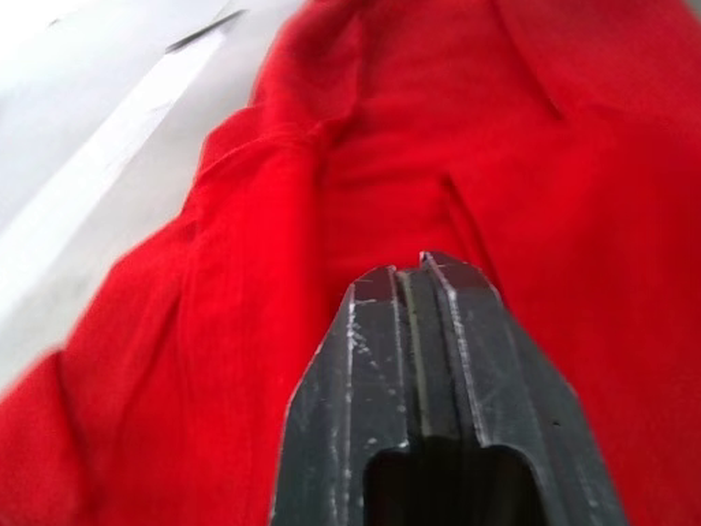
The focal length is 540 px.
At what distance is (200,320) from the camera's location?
14.9 centimetres

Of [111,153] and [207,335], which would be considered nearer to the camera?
[207,335]

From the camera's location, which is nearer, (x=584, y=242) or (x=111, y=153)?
(x=584, y=242)

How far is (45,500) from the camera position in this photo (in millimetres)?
126

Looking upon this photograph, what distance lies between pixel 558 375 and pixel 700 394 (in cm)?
5.9

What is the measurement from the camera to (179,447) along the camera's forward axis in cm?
13.2

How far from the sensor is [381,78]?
0.763 feet

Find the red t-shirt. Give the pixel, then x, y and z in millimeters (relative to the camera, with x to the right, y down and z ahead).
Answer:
(608, 197), at (64, -16, 131)

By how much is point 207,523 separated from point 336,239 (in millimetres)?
85

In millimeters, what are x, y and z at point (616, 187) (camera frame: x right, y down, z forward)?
(66, -19, 132)

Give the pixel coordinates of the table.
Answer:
[77, 129]

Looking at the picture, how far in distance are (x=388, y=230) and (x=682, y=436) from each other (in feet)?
0.300

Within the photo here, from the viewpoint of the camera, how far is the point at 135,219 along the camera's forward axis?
230 millimetres

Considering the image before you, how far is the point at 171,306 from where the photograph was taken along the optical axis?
0.158 meters

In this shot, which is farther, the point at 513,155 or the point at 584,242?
the point at 513,155

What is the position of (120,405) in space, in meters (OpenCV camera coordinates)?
(-0.060, 0.037, 0.142)

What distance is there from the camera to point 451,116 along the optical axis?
19.2 cm

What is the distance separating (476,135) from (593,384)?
9.7 cm

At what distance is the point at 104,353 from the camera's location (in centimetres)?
15.5
